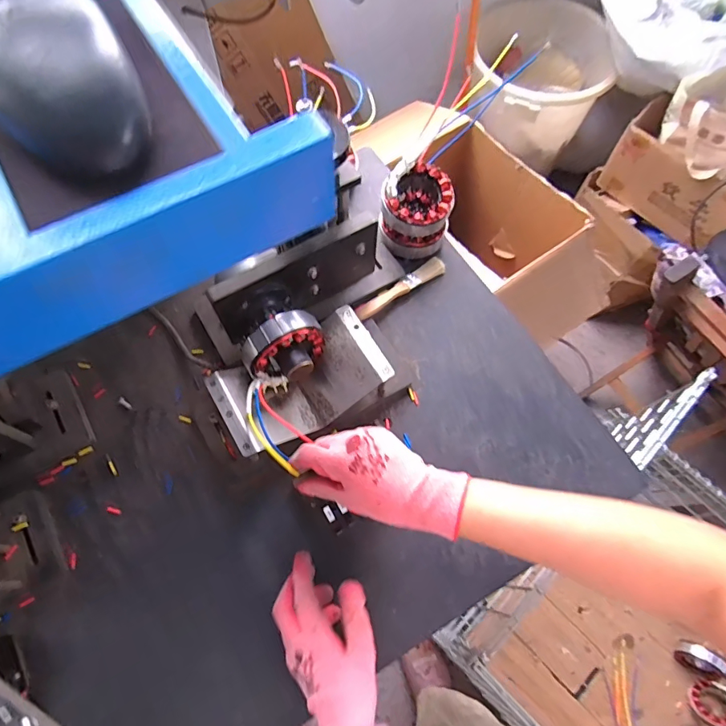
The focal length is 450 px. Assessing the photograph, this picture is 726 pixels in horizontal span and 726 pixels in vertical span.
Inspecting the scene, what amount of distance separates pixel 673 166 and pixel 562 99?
0.327 meters

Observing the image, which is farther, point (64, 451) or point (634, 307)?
point (634, 307)

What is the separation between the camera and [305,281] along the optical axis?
497 mm

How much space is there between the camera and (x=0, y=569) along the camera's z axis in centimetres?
41.4

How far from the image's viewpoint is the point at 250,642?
0.410 metres

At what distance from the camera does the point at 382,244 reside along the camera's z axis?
0.609m

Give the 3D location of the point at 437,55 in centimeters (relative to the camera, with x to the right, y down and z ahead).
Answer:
(19.9, -83.5, 132.6)

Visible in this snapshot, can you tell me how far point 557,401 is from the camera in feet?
1.800

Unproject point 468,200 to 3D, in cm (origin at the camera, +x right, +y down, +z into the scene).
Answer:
(28.3, -43.3, 128.2)

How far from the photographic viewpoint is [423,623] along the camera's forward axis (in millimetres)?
434

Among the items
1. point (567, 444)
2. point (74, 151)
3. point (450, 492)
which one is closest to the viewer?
point (74, 151)

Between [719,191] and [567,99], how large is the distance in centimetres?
43.6

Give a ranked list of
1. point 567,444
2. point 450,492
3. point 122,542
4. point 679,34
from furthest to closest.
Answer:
point 679,34, point 567,444, point 122,542, point 450,492

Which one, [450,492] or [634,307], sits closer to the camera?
[450,492]

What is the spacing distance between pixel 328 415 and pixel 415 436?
10.6 cm

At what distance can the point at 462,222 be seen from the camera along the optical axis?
4.366 ft

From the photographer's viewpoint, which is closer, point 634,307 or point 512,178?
point 512,178

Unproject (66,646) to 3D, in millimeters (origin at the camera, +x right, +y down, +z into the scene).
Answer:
(-289, 275, 399)

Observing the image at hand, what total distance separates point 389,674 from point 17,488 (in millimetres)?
978

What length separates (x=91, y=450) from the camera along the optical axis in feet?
1.616

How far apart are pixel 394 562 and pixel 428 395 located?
195 millimetres

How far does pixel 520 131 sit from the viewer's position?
130.1cm

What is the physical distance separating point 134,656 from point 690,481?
104.6 centimetres
